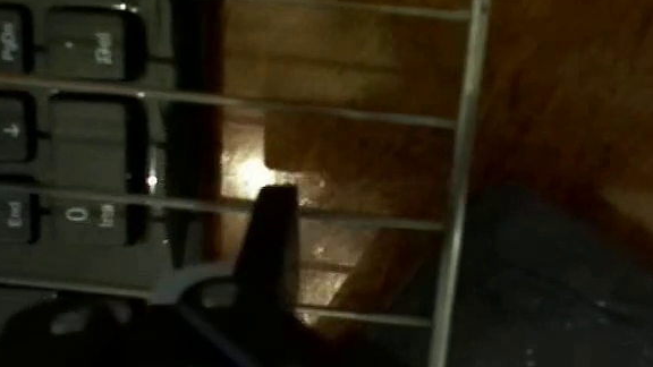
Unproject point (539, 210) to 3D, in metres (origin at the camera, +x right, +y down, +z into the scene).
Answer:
(0.048, 0.006, 0.188)

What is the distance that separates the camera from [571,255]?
186 mm

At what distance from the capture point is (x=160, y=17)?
0.18 metres

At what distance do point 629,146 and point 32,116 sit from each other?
13.6 centimetres

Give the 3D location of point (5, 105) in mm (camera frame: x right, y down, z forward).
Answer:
(-69, -17, 182)

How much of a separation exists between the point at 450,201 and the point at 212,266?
60 mm

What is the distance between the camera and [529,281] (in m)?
0.19

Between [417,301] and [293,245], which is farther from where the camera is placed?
[417,301]

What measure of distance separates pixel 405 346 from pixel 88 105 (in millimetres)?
91

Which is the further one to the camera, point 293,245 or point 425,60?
point 425,60

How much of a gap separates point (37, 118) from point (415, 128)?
8.5 centimetres

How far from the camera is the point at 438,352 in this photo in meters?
0.20

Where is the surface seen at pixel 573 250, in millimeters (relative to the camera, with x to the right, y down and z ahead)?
(55, 15, 186)

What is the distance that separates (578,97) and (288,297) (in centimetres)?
9.0

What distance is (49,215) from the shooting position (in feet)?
0.62

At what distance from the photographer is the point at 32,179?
0.620 feet

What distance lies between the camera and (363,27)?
0.626 feet

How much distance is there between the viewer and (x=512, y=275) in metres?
0.19

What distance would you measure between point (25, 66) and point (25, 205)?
3.1cm

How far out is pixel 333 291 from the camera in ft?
0.68
